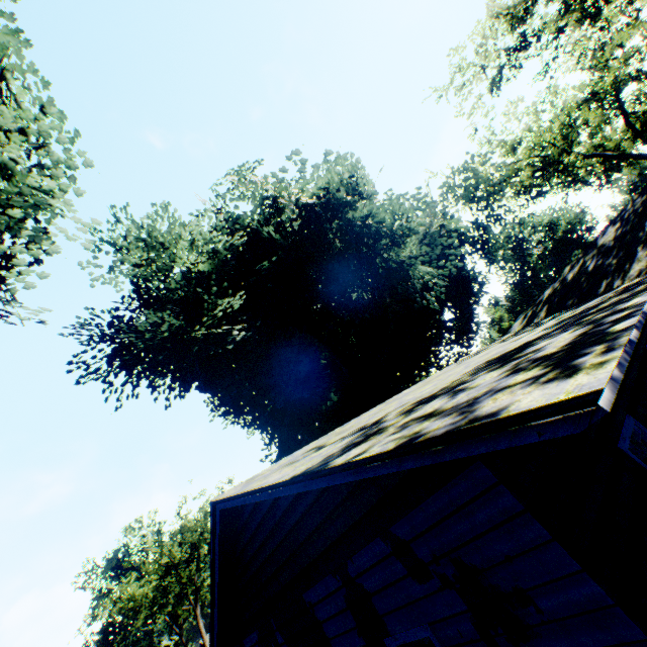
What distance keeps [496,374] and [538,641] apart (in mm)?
2401

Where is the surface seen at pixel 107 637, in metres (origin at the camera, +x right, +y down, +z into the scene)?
(-53.29, 77.50, 79.88)

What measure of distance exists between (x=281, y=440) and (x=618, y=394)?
25.0 metres

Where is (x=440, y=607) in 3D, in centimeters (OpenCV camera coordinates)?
(123, 298, 340)

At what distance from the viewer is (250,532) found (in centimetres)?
678

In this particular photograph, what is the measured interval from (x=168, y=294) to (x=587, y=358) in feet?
59.4

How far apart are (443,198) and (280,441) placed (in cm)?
2215

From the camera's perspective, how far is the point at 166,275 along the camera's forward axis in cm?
1841

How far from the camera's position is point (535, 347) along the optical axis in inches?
187

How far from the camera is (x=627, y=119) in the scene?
26516mm

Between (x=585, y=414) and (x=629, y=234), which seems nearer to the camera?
(x=585, y=414)

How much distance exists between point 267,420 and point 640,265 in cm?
2255

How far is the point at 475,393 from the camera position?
332cm

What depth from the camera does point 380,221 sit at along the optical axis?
1697cm

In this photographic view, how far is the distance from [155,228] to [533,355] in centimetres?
1798

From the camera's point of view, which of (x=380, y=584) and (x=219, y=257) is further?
(x=219, y=257)

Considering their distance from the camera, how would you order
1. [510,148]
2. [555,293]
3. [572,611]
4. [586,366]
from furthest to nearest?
[510,148] → [555,293] → [572,611] → [586,366]

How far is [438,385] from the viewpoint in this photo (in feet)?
21.7

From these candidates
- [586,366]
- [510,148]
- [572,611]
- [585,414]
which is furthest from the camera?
[510,148]

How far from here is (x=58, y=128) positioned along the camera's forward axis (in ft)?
28.7

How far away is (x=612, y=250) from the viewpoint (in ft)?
37.3

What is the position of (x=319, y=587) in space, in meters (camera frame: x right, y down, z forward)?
(-0.06, 4.18, 5.12)

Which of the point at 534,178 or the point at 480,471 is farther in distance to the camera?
the point at 534,178
